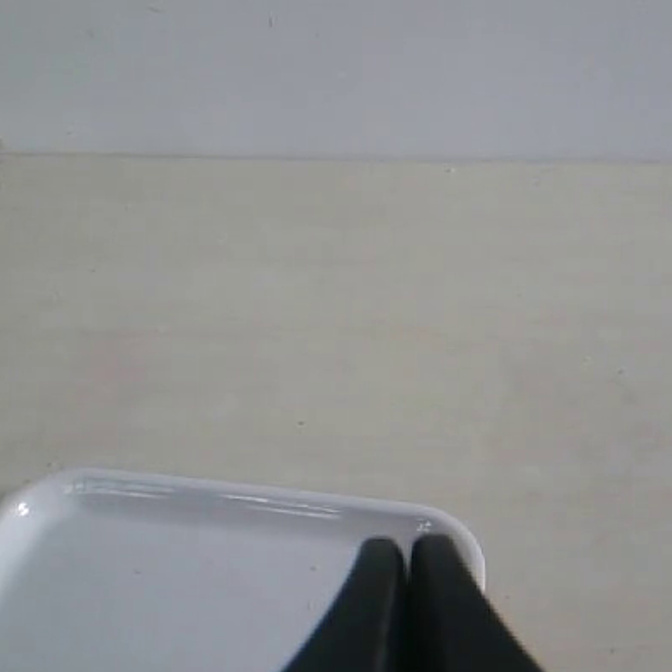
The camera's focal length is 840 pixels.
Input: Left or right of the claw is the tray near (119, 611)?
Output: left
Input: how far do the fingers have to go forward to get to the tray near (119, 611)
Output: 16.3 centimetres
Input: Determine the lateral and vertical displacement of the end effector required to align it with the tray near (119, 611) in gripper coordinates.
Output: 10.6 centimetres to the left, 12.1 centimetres down
